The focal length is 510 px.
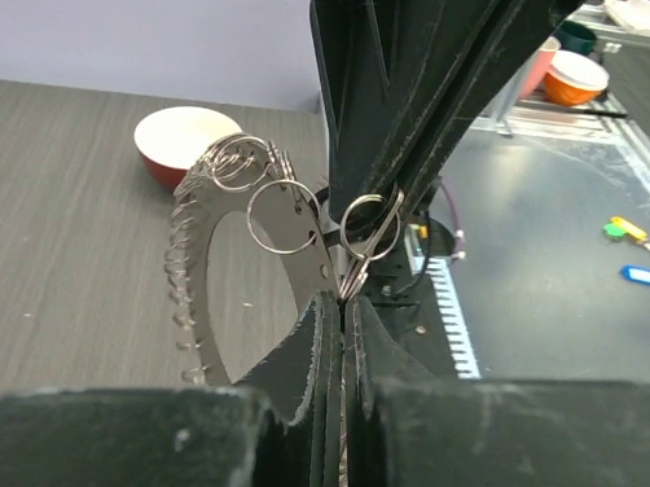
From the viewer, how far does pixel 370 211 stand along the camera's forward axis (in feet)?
0.454

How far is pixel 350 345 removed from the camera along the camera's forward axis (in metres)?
0.101

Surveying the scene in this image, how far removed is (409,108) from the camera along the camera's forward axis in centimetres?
12.8

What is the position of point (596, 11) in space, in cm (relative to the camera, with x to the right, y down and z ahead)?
(67.7, -58.1, 122.0)

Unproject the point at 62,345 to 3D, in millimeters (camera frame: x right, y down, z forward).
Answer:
(-225, 87, 446)

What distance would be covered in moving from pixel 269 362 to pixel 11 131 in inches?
26.07

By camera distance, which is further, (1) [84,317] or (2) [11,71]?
(2) [11,71]

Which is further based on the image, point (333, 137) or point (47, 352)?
point (47, 352)

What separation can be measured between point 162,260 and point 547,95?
0.741 metres

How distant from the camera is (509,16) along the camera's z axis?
0.408 feet

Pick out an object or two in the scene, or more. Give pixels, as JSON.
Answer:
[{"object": "grey-brown toothed metal keyring", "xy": [196, 277]}]

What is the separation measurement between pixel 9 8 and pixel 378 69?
0.717 metres

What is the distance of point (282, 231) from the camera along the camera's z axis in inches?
6.55

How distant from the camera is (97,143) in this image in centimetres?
63.4

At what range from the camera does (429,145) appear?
13.3 cm

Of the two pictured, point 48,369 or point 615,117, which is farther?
point 615,117

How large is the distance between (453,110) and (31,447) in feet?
0.399

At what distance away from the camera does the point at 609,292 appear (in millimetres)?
593
